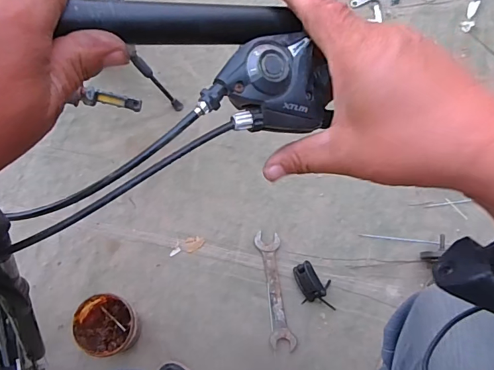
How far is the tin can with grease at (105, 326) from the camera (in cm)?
86.5
